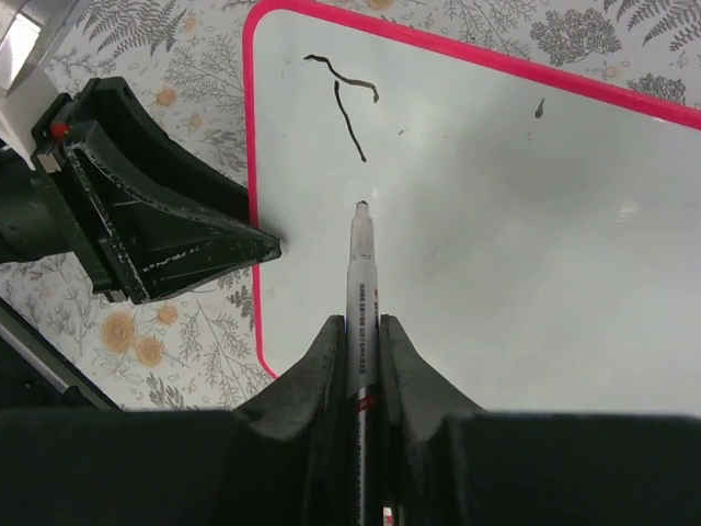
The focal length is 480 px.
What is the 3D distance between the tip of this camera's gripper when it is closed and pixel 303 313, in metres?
0.182

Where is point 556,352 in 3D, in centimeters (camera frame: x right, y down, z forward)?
(11.0, 4.7, 24.7)

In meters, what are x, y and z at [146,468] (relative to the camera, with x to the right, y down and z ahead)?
(-0.014, 0.014, 0.032)

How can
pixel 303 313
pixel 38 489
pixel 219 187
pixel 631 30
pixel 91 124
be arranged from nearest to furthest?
pixel 38 489, pixel 91 124, pixel 219 187, pixel 303 313, pixel 631 30

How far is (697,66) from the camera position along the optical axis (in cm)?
38.0

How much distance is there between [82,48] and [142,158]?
34.7cm

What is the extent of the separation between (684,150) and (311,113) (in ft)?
0.514

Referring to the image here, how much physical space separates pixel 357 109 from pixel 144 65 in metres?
0.382

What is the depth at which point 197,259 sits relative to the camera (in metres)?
0.276

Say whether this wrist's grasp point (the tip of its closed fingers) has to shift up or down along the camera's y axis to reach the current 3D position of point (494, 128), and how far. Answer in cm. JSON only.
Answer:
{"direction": "up", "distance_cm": 7.5}

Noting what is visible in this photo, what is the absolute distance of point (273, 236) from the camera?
29.0 centimetres

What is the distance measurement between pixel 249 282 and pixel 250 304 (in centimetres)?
2.0

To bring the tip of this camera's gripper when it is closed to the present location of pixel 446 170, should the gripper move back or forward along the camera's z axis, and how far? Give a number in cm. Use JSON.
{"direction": "forward", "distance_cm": 6.4}

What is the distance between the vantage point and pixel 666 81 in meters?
0.384

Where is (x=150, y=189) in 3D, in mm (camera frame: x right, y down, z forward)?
(-100, -37, 240)

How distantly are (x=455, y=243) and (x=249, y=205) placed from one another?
0.141m

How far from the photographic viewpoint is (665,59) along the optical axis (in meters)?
0.386

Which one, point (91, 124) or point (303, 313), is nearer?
point (91, 124)

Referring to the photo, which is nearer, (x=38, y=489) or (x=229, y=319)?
(x=38, y=489)

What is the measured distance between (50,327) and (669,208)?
535 millimetres

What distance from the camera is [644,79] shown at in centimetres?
38.8

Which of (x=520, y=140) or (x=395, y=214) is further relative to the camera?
(x=395, y=214)

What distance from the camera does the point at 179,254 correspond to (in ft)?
0.890

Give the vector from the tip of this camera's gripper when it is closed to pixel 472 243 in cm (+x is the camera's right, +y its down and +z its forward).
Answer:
(5.5, -2.9, 8.0)

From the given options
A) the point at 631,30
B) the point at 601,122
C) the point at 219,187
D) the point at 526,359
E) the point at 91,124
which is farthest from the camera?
the point at 631,30

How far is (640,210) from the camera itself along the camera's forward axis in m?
0.185

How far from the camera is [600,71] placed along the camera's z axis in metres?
0.396
